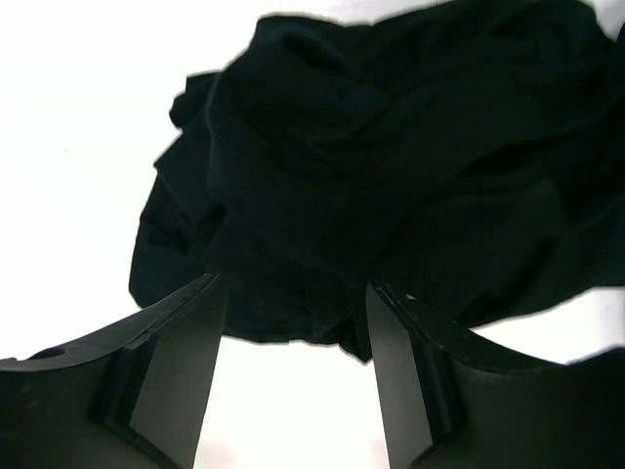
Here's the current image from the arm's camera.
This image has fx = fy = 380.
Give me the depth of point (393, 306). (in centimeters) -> Somewhere near 10.9 centimeters.
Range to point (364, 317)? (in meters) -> 0.187 meters, roughly.
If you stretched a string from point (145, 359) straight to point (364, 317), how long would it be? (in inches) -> Around 4.9 inches, point to point.
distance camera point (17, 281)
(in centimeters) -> That's 28.7 centimeters.
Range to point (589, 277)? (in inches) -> Its depth is about 8.3 inches.
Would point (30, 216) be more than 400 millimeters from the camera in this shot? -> nope
